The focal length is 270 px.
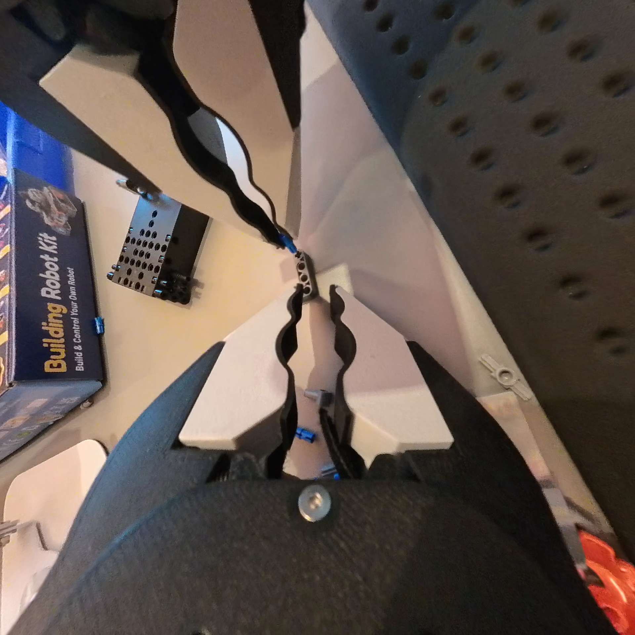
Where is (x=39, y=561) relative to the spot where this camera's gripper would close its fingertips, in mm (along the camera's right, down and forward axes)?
(-229, 216, 68)

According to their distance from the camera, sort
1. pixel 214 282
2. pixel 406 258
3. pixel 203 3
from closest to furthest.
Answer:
pixel 203 3, pixel 406 258, pixel 214 282

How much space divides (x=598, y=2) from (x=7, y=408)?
412 mm

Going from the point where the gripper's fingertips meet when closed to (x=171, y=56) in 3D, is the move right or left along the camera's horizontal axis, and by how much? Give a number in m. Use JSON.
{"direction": "left", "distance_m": 0.040}

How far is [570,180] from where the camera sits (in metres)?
0.103

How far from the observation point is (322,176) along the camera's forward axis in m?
0.176

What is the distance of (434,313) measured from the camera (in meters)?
0.134

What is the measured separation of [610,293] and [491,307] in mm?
36

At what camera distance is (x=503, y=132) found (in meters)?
0.116

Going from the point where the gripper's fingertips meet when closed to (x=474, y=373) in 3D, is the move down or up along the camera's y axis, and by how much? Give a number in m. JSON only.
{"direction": "down", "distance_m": 0.041}

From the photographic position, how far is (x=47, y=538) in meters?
0.228

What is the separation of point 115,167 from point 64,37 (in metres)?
0.033

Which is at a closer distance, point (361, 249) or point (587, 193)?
point (587, 193)

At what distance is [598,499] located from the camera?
0.096 metres

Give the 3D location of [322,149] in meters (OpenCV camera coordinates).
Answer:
(0.003, -0.113, 0.180)

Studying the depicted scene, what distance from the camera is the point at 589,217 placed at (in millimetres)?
99

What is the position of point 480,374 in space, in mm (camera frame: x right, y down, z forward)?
(74, 26, 122)

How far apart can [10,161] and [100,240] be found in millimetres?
127

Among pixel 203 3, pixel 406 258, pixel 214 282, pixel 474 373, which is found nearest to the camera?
pixel 203 3

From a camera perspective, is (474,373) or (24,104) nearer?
(24,104)

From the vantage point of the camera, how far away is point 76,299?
24.5cm

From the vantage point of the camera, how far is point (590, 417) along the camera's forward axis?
9.4 centimetres

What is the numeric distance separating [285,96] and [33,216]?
0.993 feet

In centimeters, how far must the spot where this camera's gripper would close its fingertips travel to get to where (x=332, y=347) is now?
3.4

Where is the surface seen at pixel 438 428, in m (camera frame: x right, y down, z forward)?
(0.030, 0.028, 0.066)

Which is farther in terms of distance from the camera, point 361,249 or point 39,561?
point 39,561

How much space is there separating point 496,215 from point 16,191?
0.385 meters
